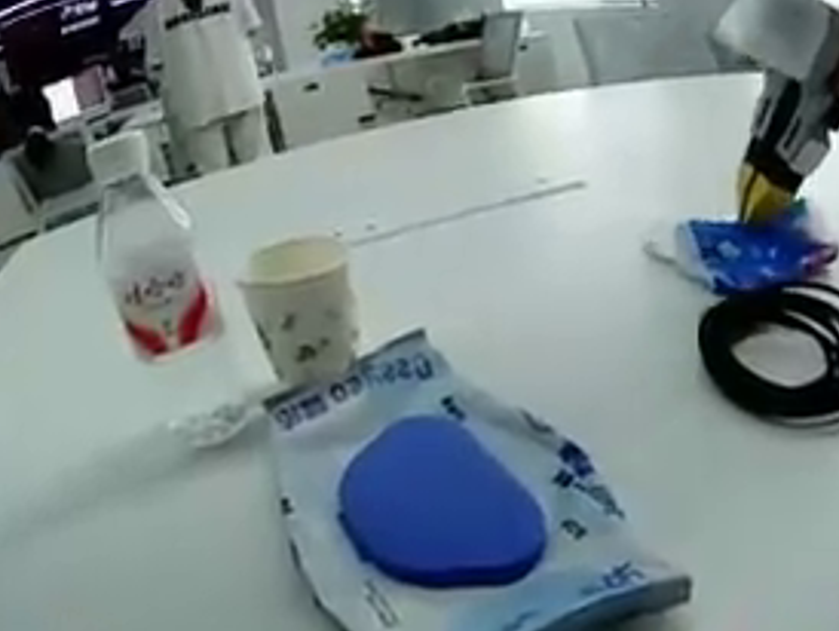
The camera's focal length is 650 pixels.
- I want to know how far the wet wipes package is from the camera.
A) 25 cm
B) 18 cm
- A)
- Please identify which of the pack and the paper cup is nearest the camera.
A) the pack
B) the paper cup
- B)
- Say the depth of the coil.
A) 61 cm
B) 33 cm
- B)
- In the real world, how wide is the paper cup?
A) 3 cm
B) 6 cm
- B)
